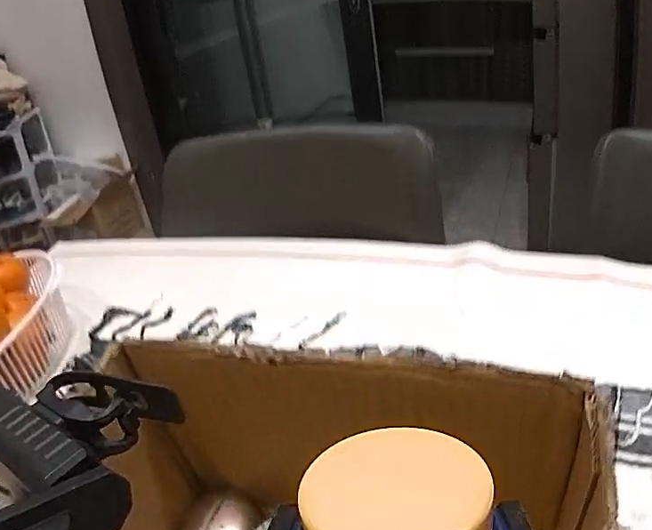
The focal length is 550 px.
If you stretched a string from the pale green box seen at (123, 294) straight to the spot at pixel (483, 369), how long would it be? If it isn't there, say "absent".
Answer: absent
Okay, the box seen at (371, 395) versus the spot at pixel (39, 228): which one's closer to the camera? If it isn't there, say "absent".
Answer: The box seen at (371, 395)
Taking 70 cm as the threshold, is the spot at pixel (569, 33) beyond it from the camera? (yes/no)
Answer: Yes
